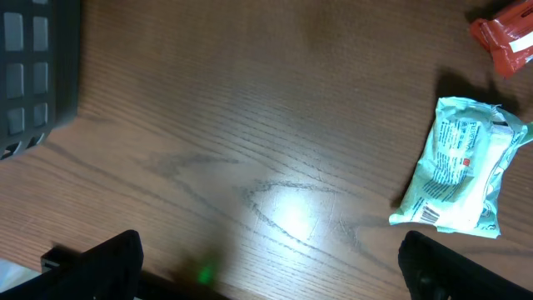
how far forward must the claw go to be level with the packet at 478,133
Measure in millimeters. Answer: 109
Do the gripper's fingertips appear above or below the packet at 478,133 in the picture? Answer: below
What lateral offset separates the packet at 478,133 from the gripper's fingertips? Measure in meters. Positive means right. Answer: +0.152
